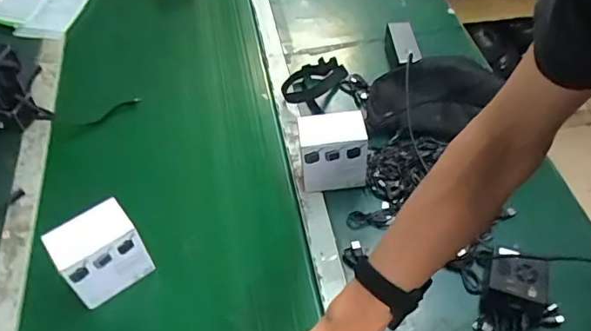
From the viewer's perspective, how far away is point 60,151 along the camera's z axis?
0.863m

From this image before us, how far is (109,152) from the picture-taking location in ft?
2.944

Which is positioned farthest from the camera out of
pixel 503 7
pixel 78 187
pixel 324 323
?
pixel 503 7

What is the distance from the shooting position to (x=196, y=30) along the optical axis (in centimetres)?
138.8

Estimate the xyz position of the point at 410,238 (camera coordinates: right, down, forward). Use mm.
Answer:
(108, 69, 481)

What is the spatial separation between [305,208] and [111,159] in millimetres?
349

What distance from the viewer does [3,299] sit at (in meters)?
0.744

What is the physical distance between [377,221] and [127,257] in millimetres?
356

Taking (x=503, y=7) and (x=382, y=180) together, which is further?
(x=503, y=7)

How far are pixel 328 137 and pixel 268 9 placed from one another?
56.5cm

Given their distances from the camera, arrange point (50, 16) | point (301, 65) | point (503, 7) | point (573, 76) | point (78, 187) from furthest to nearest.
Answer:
point (503, 7), point (50, 16), point (301, 65), point (78, 187), point (573, 76)

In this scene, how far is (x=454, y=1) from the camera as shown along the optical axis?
156.6 centimetres

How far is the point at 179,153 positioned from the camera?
937 millimetres

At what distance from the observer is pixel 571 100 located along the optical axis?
0.413m

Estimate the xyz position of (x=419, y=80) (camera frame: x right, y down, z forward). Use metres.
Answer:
(0.214, -0.147, 0.876)

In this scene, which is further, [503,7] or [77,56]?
[503,7]

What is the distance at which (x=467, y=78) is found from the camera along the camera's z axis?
2.921 feet

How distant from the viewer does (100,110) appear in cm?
149.8

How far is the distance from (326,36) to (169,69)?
547 mm

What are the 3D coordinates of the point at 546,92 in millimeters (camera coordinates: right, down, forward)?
(209, -61, 415)

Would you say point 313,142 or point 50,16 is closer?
point 313,142

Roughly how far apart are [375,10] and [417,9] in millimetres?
112

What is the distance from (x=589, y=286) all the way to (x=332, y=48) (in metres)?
0.643
